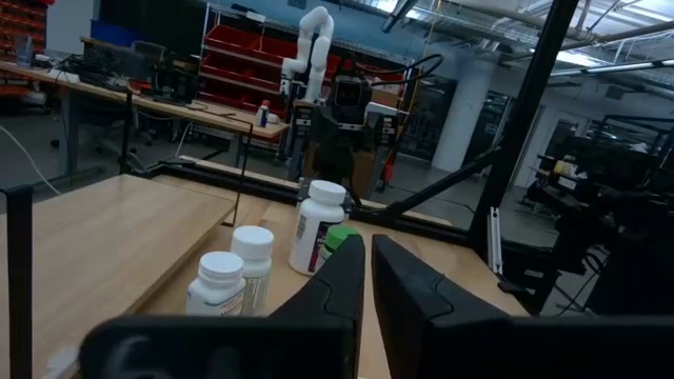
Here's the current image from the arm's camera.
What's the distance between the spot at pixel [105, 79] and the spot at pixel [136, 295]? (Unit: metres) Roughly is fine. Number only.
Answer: 2.5
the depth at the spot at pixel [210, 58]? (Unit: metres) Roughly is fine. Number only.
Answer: 3.8
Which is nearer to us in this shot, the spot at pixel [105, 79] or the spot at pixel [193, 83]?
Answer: spot at pixel [105, 79]
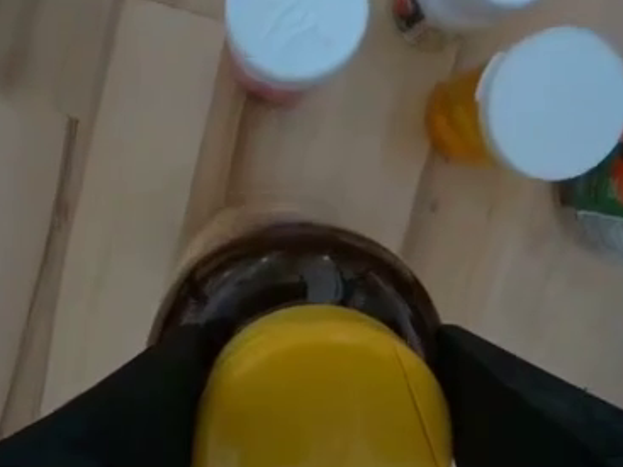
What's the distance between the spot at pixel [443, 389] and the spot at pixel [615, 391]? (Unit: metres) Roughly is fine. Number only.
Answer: 0.2
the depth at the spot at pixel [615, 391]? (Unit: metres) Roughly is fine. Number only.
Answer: 0.3
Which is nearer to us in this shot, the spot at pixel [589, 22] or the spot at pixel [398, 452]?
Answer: spot at pixel [398, 452]
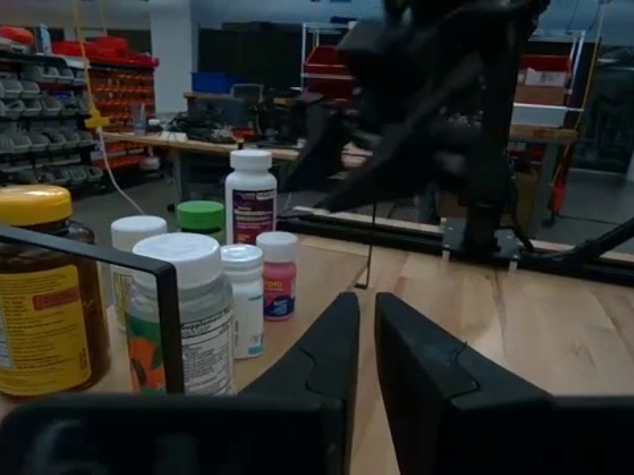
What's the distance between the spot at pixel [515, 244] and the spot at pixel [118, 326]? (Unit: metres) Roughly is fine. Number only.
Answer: 0.6
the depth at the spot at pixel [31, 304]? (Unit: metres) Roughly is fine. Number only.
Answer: 0.3
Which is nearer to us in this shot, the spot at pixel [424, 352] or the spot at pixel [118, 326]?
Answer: spot at pixel [424, 352]
